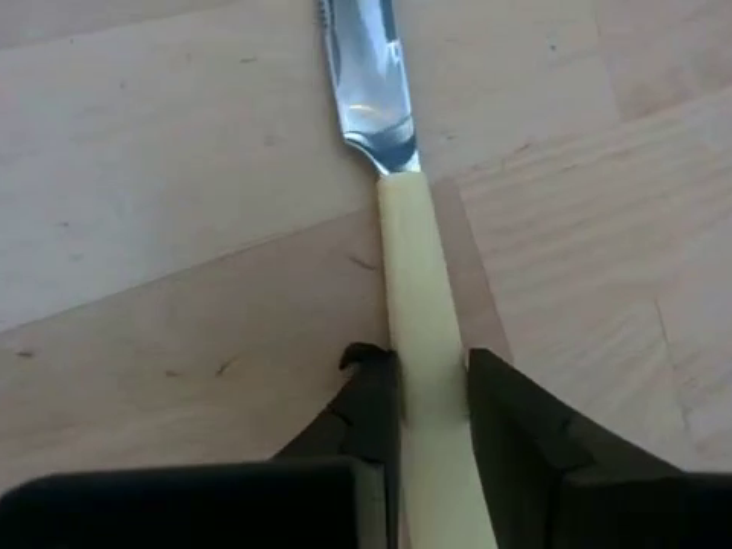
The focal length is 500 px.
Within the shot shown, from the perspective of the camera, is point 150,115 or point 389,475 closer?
point 389,475

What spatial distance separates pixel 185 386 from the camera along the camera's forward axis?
87 mm

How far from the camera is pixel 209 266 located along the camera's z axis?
8.5 cm

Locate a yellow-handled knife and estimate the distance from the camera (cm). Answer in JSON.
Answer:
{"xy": [417, 290], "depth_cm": 9.1}

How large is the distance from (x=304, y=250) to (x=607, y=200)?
0.202ft

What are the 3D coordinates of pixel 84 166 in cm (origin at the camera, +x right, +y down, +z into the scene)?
(-4.5, -1.7, 8.1)

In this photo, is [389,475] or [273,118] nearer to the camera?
[389,475]

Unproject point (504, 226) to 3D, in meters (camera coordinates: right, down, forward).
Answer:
(0.027, -0.009, 0.094)

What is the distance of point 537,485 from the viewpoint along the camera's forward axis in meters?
0.06

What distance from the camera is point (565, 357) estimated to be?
0.326 ft

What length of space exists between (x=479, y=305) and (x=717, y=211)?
0.06 meters

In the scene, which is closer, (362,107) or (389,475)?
(389,475)

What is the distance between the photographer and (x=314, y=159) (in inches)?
3.41

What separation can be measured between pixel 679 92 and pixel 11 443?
0.458 feet

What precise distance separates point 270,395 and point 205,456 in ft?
0.05

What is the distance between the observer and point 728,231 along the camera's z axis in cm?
10.3

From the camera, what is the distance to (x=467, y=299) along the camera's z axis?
0.10m

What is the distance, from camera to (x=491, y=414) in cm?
8.2
